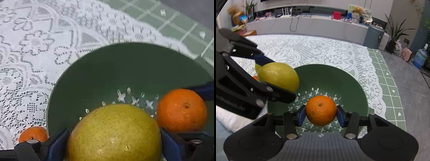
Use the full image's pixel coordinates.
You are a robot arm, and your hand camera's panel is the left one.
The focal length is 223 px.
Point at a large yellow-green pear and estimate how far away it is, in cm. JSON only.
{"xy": [114, 148], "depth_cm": 11.8}
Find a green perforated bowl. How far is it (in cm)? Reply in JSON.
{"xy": [103, 70], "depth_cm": 28.1}
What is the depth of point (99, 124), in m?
0.128
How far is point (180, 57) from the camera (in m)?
0.268
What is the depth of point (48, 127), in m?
0.198
